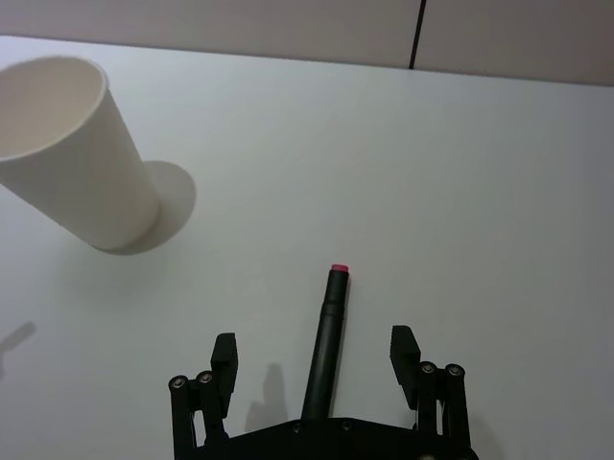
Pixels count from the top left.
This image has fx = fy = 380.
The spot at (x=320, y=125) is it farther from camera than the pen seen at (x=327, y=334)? Yes
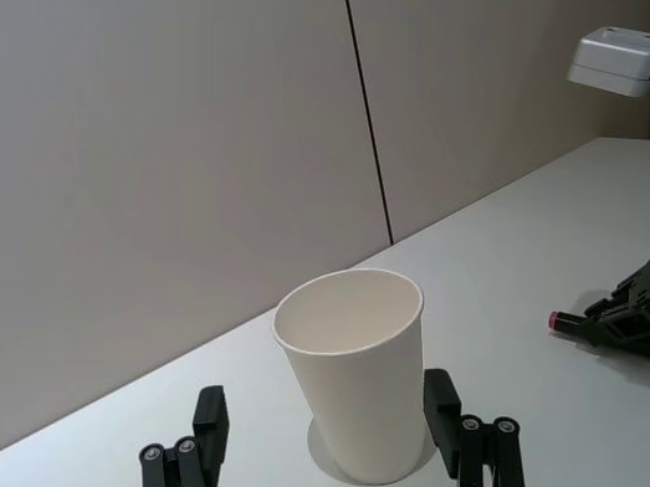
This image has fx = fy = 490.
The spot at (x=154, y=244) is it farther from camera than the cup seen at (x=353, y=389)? Yes
